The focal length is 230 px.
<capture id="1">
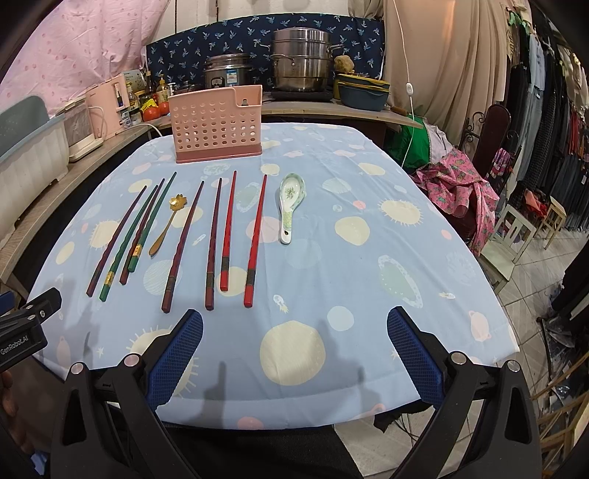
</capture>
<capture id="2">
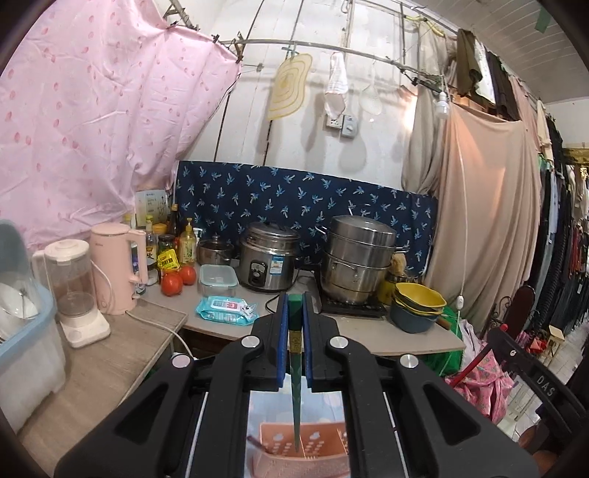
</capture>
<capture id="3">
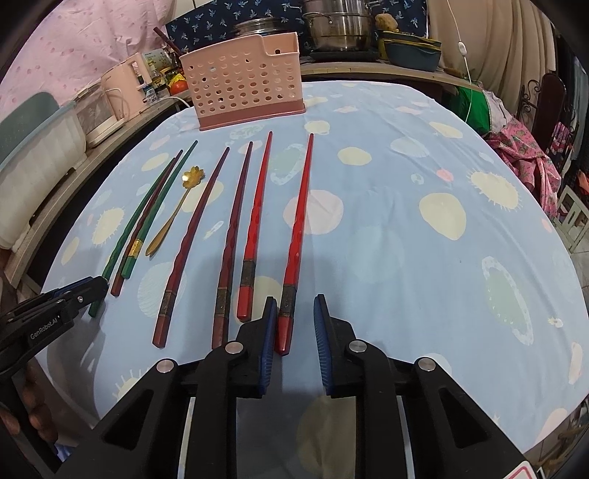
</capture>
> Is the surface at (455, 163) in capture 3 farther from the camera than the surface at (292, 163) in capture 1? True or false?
False.
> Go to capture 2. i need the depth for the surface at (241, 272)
925mm.
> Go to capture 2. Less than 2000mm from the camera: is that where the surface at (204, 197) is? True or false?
True.
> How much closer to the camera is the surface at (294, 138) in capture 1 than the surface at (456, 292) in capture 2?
585mm.
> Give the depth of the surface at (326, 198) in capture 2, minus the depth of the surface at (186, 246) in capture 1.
871mm.
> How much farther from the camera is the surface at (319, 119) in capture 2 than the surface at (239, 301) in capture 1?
947mm.
